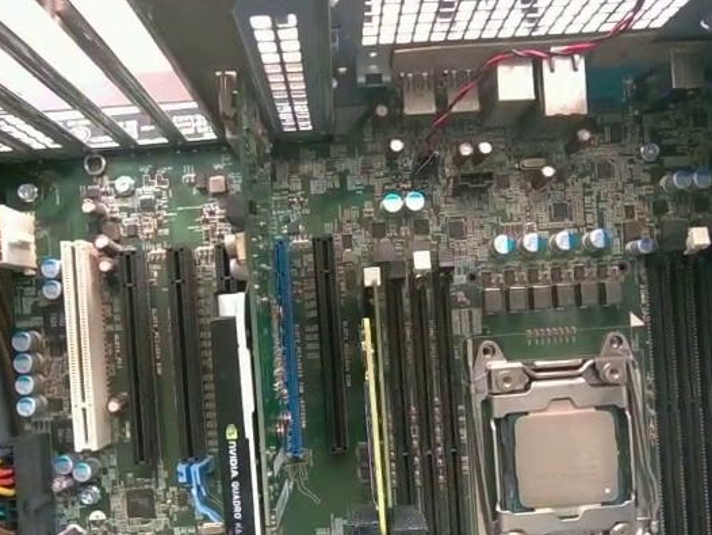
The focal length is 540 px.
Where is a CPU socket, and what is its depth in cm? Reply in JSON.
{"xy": [561, 451], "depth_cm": 22.6}
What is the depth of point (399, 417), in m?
0.229
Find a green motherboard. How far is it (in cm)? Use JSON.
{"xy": [317, 224], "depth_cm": 23.2}
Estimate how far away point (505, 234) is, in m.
0.232
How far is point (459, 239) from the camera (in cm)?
23.2
